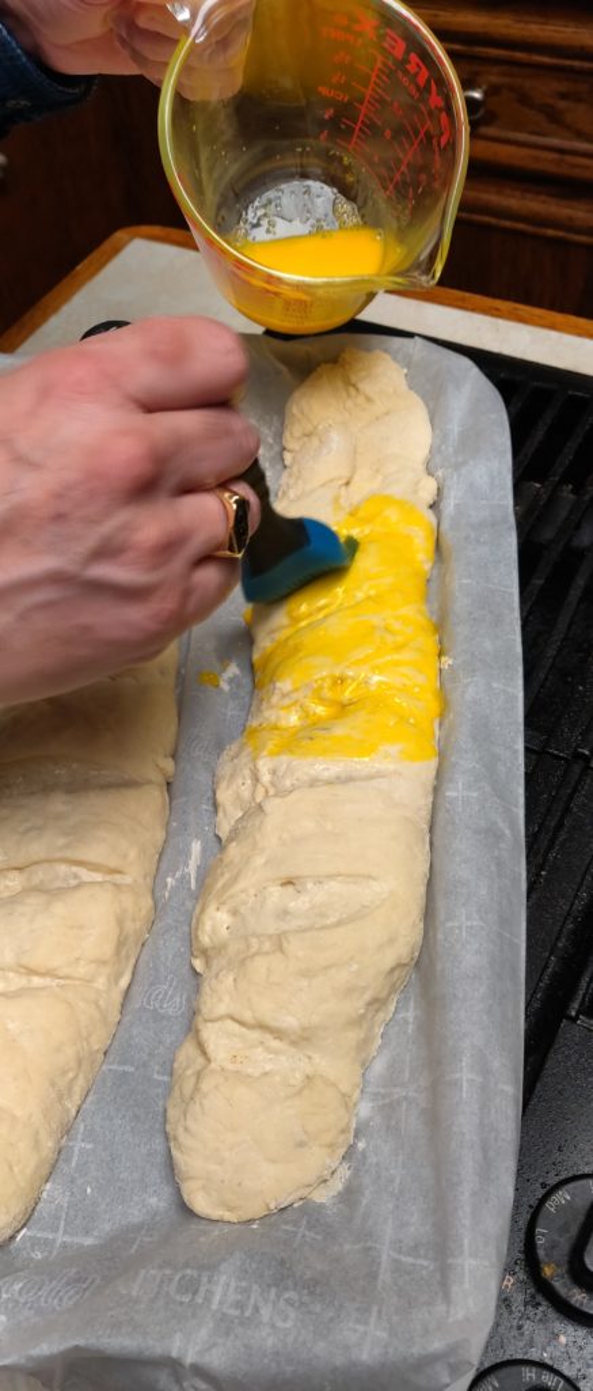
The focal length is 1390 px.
From the viewpoint of this photo, the surface at (46, 1053) is 427 mm away.
The estimated depth of the surface at (455, 1181) from the camera is 385 mm.
The segment joining the pastry brush at (277, 538) and the bread dough loaf at (314, 817) has a length of 115 mm.
Checking the bread dough loaf at (314, 817) against the surface at (211, 648), the farther from the camera turns out to be the surface at (211, 648).
Along the camera's viewing axis, the pastry brush at (277, 538) is 512 mm out.
